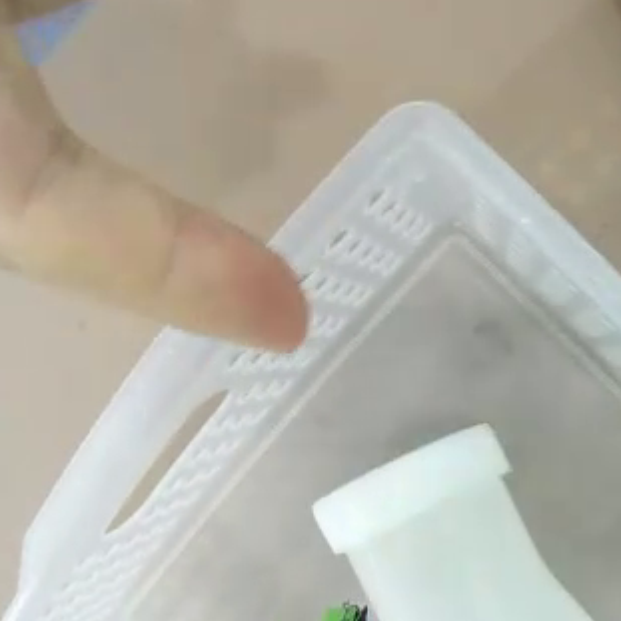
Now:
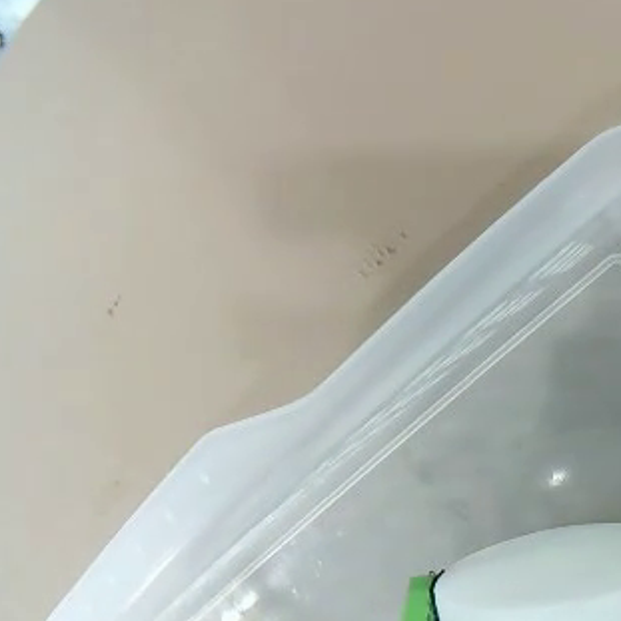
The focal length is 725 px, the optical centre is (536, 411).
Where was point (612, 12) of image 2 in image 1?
[432, 71]
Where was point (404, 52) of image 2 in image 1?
[292, 117]
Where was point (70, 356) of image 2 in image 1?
[56, 370]
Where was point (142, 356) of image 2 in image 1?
[112, 362]
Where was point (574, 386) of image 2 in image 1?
[429, 343]
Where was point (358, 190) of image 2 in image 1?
[265, 218]
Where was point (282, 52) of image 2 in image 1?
[208, 126]
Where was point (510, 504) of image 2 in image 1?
[392, 443]
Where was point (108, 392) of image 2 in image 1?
[86, 395]
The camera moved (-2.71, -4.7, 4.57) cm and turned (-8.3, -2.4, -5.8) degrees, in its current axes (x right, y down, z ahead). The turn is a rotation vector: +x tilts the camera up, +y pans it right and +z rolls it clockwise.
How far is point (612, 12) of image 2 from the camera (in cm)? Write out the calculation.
In image 1: (432, 71)
Lens distortion: too large to triangulate
Depth ≈ 13.8 cm
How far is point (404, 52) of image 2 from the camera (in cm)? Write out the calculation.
In image 1: (292, 117)
Lens distortion: too large to triangulate
Depth ≈ 14.4 cm
